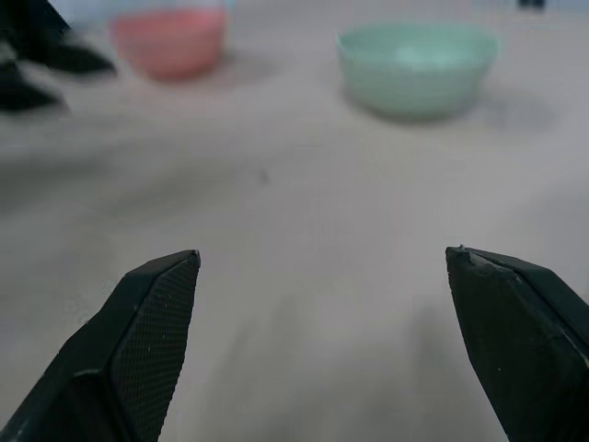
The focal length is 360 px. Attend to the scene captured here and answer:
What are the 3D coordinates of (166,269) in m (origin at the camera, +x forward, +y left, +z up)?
(0.081, 0.028, -0.011)

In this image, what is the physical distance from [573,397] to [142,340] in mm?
72

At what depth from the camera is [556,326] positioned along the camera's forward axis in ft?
0.199

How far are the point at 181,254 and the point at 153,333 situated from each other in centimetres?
3.0

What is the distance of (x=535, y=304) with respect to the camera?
66 mm

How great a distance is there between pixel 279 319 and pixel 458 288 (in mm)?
79

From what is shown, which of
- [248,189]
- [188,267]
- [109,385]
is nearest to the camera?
[109,385]

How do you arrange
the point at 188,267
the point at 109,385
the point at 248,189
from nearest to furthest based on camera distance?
1. the point at 109,385
2. the point at 188,267
3. the point at 248,189

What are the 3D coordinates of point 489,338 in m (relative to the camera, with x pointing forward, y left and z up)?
(0.078, -0.043, -0.026)

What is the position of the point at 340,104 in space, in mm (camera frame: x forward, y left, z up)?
(320, -45, 102)

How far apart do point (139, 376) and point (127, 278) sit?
21mm

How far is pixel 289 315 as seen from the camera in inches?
6.04

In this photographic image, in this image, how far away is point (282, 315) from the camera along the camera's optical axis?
0.154m

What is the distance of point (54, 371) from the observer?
0.189 feet

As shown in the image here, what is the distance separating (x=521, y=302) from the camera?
6.8 cm

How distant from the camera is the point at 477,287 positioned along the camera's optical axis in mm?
85

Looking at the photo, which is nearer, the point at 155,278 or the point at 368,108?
the point at 155,278

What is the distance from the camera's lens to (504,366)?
0.236ft

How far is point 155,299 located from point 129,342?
12 millimetres

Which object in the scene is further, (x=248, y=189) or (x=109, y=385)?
(x=248, y=189)

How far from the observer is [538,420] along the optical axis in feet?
0.206

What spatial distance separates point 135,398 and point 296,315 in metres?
0.095
